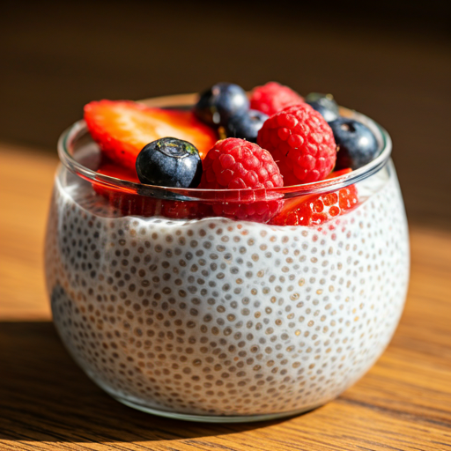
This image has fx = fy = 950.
### what is distance between the round glass cup at pixel column 222, row 286 and the glass base at pixel column 215, row 417
[cm]
4.0 cm

### Measured side to side, is the round glass cup at pixel column 222, row 286 larger than 17 cm?
No

### How much jaw opening does the blueberry at pixel column 169, row 164 require? [cm]
1.5 cm

### What's your best estimate of how long the glass rim at pixel column 217, row 194 is? [cm]
7.8 cm

### What is the true length of the glass base at pixel column 215, row 417, not its size in pixels? [cm]
5.3 cm

### How much does the strawberry slice at pixel column 141, row 129 measure along its longest side? [cm]
3.5 cm

